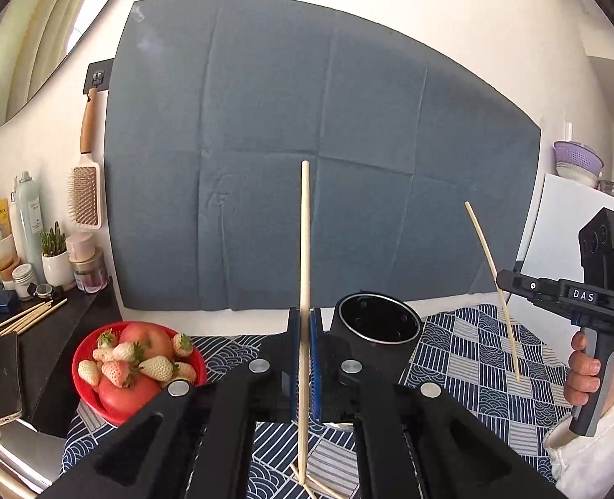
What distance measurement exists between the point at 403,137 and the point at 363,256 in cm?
25.7

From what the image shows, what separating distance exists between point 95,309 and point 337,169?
0.505 m

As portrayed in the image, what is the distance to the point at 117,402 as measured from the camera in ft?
0.585

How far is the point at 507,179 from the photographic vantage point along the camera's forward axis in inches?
22.28

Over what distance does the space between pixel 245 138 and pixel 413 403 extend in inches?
16.26

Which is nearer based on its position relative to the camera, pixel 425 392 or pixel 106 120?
pixel 425 392

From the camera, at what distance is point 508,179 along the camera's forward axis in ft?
1.865

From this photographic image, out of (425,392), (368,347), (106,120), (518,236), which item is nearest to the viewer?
(425,392)

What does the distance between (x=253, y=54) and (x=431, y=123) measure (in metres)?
0.375

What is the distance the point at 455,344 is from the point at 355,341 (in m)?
0.386

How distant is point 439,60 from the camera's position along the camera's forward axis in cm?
39.4

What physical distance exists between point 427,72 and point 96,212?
2.290ft

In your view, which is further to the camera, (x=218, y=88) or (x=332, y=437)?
(x=218, y=88)

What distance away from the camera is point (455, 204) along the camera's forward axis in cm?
54.0

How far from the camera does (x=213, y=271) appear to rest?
0.457 metres

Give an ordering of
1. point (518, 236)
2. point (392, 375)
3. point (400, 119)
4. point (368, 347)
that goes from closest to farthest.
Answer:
point (368, 347)
point (392, 375)
point (400, 119)
point (518, 236)

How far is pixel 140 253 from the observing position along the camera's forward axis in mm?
407

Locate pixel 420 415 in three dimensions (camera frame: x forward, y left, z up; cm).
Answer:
(5.7, -3.3, -4.7)

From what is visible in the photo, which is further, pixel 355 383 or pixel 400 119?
pixel 400 119

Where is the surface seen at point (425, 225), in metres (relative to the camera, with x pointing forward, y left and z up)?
(0.536, -0.268, 0.055)

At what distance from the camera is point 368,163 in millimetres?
449

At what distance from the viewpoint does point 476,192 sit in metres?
0.547

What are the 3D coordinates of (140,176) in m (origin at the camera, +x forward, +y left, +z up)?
(0.358, 0.281, 0.126)
